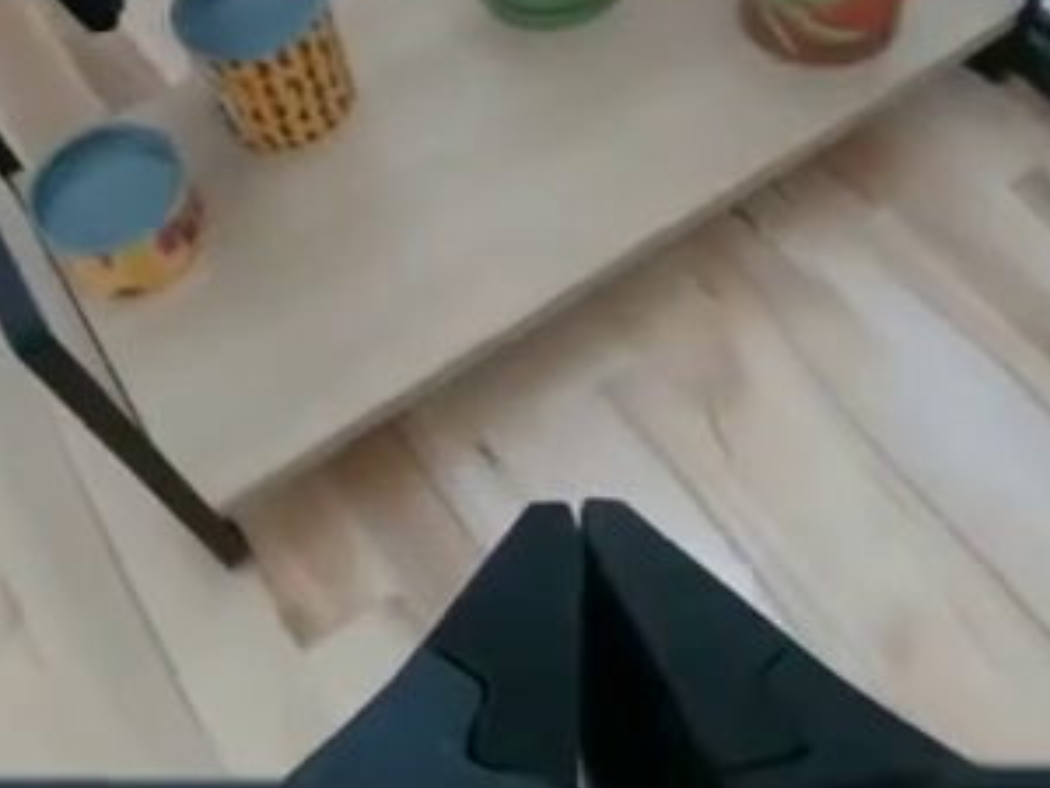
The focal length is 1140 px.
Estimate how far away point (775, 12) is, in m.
0.455
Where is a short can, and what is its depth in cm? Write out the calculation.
Position in the image: (113, 197)
Edges: (50, 246), (188, 177)
Apparent span = √((188 − 50)² + (246 − 177)²) = 154 px
Physical span ≈ 6.0 cm
Depth = focal length × physical span ÷ apparent span = 1140 × 6.0 ÷ 154 = 44.4 cm
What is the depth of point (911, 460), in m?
0.434
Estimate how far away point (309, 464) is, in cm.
42.4
